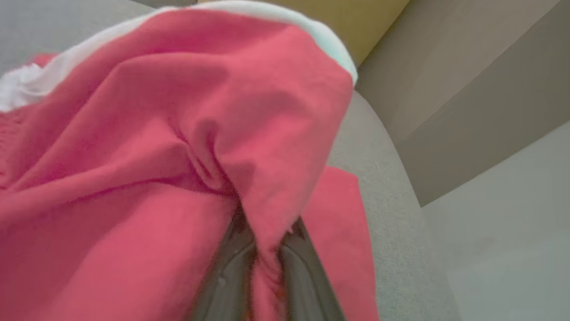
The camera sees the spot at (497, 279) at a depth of 19.6 inches.
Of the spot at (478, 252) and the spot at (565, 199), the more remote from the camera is the spot at (478, 252).
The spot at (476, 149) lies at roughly 19.0 inches from the camera.
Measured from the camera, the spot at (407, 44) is 18.1 inches away.
